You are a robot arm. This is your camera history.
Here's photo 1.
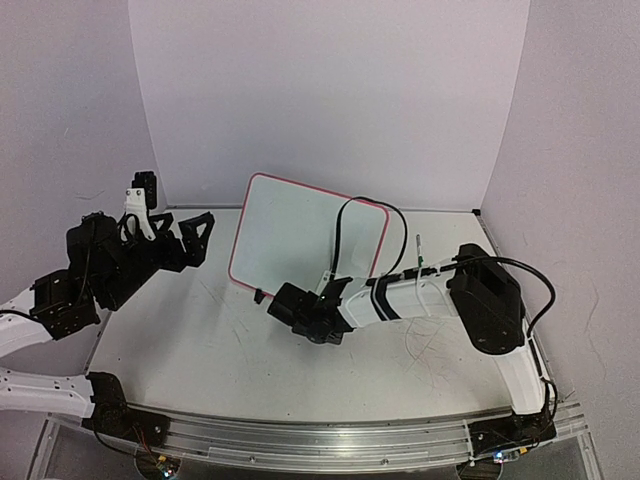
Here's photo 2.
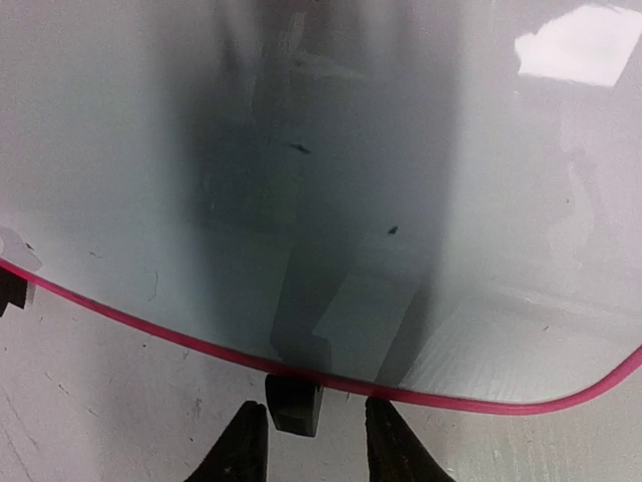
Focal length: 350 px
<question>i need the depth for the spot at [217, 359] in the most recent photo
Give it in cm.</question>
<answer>~12.4 cm</answer>
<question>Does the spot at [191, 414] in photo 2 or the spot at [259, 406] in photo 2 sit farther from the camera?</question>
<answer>The spot at [191, 414] in photo 2</answer>
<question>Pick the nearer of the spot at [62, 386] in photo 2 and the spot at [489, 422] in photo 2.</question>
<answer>The spot at [489, 422] in photo 2</answer>
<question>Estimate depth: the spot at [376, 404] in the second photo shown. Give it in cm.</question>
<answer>~8.8 cm</answer>
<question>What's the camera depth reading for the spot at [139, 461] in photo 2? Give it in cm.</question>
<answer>~11.8 cm</answer>
